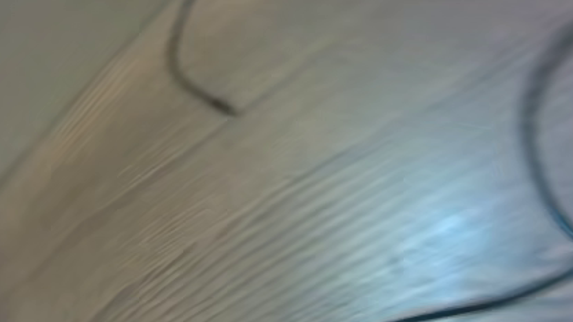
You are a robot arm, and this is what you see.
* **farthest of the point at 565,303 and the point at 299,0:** The point at 299,0.
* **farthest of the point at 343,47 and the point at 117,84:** The point at 117,84.
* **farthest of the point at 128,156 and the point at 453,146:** The point at 128,156.
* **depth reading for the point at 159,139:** 46 centimetres.
